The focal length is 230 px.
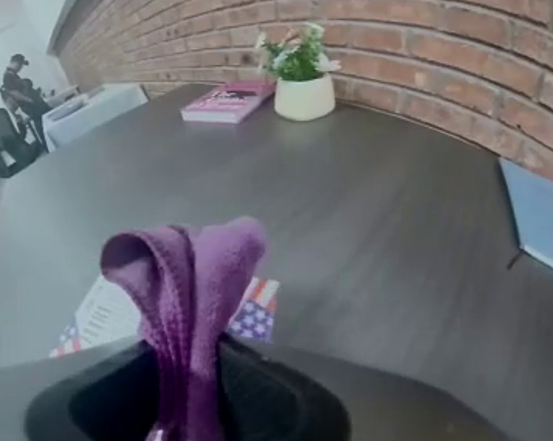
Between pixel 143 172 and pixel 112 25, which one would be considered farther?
pixel 112 25

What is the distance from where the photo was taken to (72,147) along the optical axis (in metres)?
0.508

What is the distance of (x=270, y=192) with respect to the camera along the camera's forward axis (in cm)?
32.2

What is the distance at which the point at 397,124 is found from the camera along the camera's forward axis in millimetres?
461

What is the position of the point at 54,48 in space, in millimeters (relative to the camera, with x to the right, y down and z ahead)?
(-2760, -2478, 1776)

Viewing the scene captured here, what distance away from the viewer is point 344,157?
381 mm

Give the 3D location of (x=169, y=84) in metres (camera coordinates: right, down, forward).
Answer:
(-0.451, -0.645, 0.913)

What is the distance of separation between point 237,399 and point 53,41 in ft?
11.433

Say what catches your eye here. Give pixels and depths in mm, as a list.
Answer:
- cloth (183,288): 89 mm

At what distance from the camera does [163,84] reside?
0.939m

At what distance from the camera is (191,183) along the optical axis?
0.342 m

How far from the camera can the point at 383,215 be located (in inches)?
11.52

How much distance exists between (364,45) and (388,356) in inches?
20.92

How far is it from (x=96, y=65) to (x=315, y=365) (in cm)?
227.2

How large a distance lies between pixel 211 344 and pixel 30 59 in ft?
14.307

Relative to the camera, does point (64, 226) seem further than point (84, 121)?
No

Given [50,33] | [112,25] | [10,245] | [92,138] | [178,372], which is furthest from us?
[50,33]

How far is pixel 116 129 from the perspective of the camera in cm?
55.6
